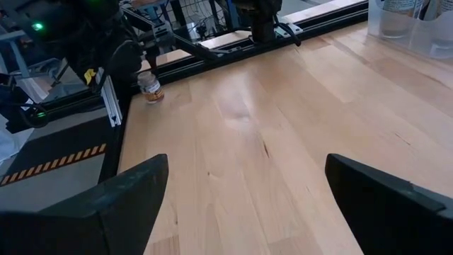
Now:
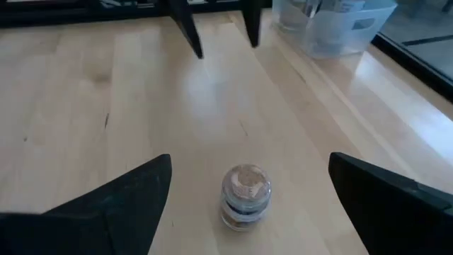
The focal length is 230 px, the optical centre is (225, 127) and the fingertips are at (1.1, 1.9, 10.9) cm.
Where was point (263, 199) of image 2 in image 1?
out of view
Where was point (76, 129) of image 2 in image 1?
[243, 159]
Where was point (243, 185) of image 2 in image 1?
out of view
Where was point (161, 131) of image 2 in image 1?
[320, 151]
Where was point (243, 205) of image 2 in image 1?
out of view
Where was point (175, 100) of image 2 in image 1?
[316, 122]
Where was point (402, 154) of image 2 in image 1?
out of view
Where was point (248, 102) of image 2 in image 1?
[393, 113]
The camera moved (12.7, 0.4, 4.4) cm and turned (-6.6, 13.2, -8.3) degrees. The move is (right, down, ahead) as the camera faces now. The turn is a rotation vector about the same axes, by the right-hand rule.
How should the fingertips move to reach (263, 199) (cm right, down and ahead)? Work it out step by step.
In image 1: out of view, so can't triangulate
Depth ≈ 17.1 cm
Right of the camera = (x − centre x) × depth ÷ focal length = (263 − 225) × 17.1 ÷ 230 = 2.8 cm
Down from the camera = (y − centre y) × depth ÷ focal length = (199 − 127) × 17.1 ÷ 230 = 5.4 cm
Offset = (right, down, depth) − fingertips = (2.8, 5.4, 17.1) − (1.1, 1.9, 10.9) = (1.7, 3.5, 6.2) cm
Between the fingers? no
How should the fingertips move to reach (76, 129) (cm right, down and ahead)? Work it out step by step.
In image 1: (243, 159)
Lens distortion: small
With the camera's turn undone = (243, 159) rotated by (6.6, -13.2, 8.3) degrees = (187, 131)
Parallax in x = 187 − 76 = 111 px
Pixels from centre = 187 − 225 = -38 px
Depth = (focal length × move right − pixels from centre × move ahead) ÷ parallax = (230 × 12.7 − (-38) × 4.4) ÷ 111 = (2921 − (-167.2)) ÷ 111 = 3088.2 ÷ 111 = 27.8 cm
Right of the camera ≈ -18.4 cm
Down from the camera ≈ 0.3 cm
Offset = (right, down, depth) − fingertips = (-18.4, 0.3, 27.8) − (1.1, 1.9, 10.9) = (-19.5, -1.6, 16.9) cm
Between the fingers? no
